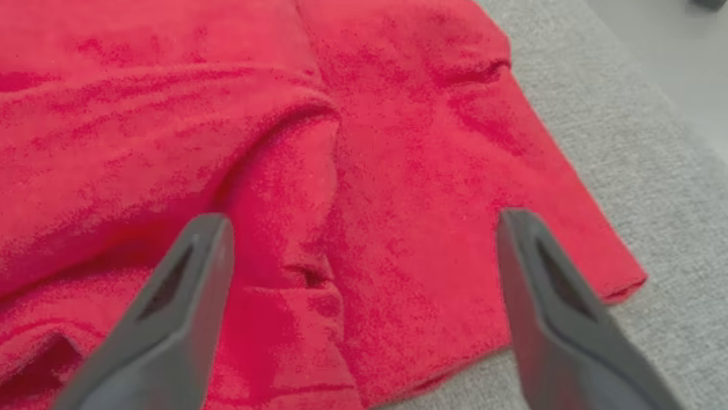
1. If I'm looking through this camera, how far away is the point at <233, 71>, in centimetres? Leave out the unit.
15.4
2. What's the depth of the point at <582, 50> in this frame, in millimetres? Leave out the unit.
241
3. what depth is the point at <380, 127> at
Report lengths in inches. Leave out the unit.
7.7
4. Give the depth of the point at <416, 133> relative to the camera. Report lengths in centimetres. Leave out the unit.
19.7
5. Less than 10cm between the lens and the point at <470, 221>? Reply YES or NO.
NO
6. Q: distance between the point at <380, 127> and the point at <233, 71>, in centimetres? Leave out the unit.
5.6
